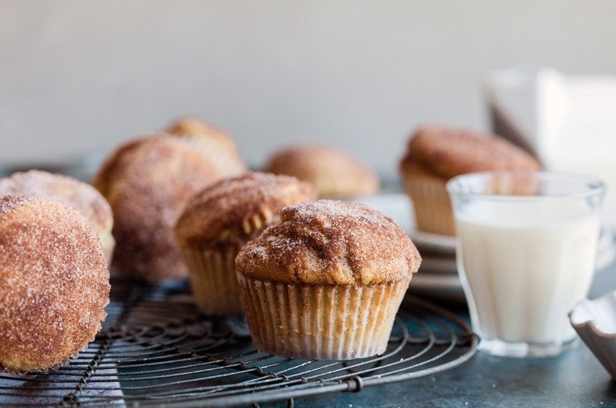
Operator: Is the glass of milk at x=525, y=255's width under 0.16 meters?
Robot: yes
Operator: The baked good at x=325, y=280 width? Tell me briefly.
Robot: Close to 0.076 meters.
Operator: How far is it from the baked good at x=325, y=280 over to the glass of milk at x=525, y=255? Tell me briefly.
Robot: 0.116 meters
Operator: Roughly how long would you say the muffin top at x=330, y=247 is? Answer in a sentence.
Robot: I'd put the muffin top at x=330, y=247 at 0.072 meters.
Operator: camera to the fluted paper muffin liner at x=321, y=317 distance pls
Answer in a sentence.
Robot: I'd say 0.481 meters.
